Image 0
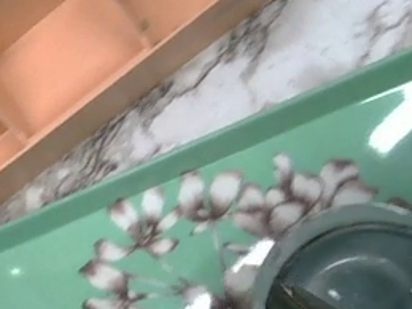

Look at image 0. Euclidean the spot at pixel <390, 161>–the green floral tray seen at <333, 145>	2.8 centimeters.
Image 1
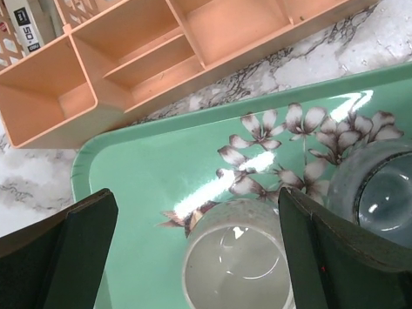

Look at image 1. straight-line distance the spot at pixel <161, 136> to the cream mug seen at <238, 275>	15.0 centimeters.
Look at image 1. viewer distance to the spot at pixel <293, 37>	29.4 centimeters.
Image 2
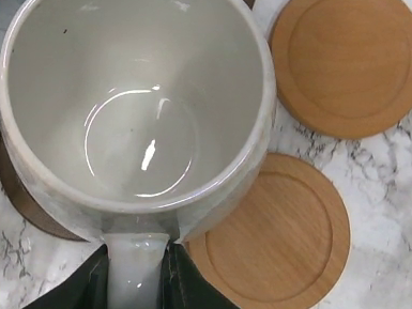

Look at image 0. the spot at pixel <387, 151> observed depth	32.3 centimeters.
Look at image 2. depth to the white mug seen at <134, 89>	17.5 centimeters.
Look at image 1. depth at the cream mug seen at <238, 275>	31.3 centimeters.
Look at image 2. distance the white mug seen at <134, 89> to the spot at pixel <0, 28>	10.1 centimeters.
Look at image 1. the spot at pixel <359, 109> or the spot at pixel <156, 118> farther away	The spot at pixel <156, 118>.
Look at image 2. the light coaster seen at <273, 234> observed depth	22.7 centimeters.
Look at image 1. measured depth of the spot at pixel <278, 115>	31.0 centimeters.
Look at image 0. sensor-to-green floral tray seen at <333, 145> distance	32.8 centimeters.
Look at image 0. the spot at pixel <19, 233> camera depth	34.5 centimeters.
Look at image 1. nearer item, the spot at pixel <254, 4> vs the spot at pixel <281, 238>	The spot at pixel <281, 238>.
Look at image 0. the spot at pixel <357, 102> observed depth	32.8 centimeters.
